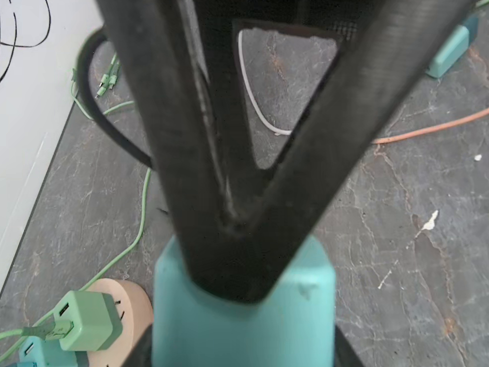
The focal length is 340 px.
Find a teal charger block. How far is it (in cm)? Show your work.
Location: (241, 359)
Edge pixels: (153, 340), (334, 338)
Apparent span = sqrt((334 - 153)^2 + (340 - 338)^2) = 181 px
Actual span ≈ 3.9 cm
Depth = focal length * actual span / apparent span = 340 * 3.9 / 181 = 7.3 cm
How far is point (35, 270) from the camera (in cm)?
44.1
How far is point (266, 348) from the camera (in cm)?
7.0
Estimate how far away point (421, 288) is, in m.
0.229
